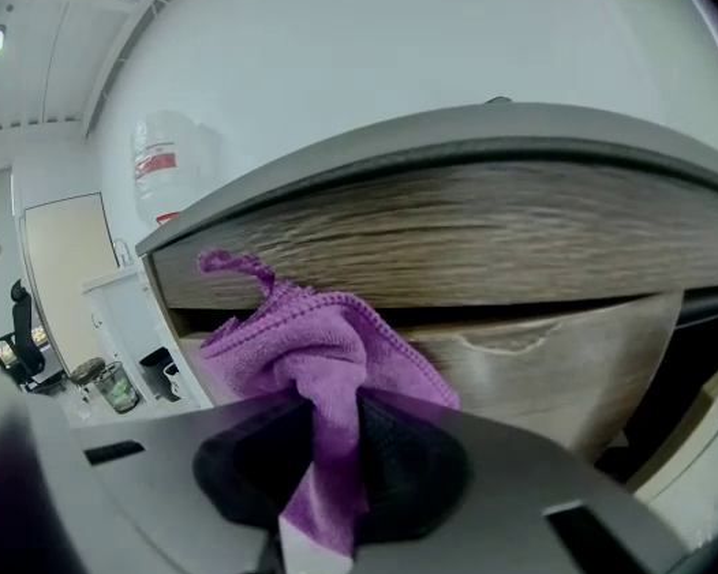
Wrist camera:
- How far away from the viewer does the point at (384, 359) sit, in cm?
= 9.9
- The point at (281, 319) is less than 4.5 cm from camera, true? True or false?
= false
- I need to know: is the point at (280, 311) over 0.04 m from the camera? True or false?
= true
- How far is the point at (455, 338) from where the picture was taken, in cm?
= 8.6
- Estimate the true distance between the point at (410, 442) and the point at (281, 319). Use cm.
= 7.2
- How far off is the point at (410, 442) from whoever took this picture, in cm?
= 6.2
